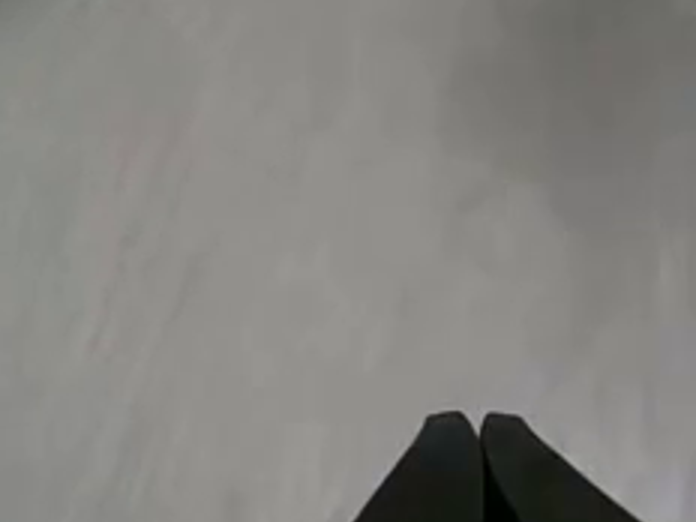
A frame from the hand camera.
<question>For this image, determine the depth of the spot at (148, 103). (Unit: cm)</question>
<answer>27.2 centimetres</answer>
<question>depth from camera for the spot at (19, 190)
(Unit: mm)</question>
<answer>258 millimetres</answer>
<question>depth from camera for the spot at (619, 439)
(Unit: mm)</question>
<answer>237 millimetres</answer>
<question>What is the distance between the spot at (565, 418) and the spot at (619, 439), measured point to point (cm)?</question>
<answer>1.4 centimetres</answer>
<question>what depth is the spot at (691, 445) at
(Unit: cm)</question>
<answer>23.7 centimetres</answer>
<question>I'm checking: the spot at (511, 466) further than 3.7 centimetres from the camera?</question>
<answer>Yep</answer>
